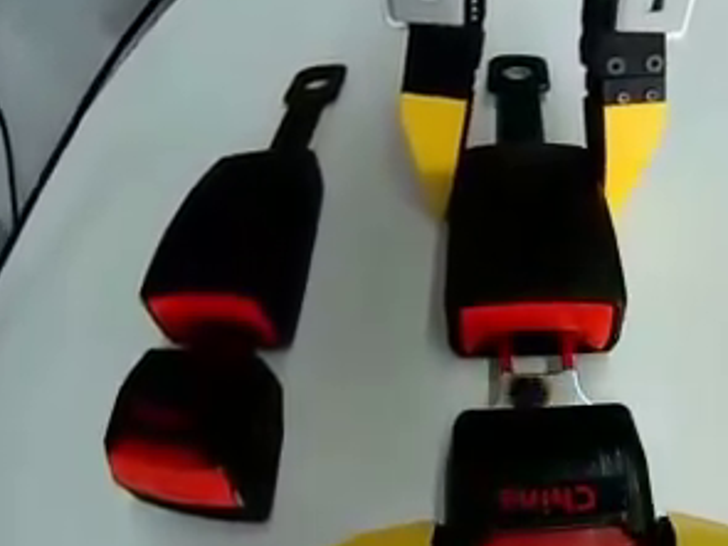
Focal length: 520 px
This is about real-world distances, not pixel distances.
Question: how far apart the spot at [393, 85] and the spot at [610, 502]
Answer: ~216 mm.

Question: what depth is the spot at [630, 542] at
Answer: ~97 mm.

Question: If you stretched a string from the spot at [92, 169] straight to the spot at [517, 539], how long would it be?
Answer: ~288 mm.

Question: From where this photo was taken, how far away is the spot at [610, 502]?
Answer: ~102 mm.

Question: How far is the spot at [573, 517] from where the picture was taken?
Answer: ~103 mm.

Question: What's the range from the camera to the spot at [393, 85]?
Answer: ~254 mm.

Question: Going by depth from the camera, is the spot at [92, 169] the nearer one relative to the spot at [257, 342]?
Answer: No.

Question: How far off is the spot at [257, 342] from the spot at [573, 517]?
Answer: ~108 mm.

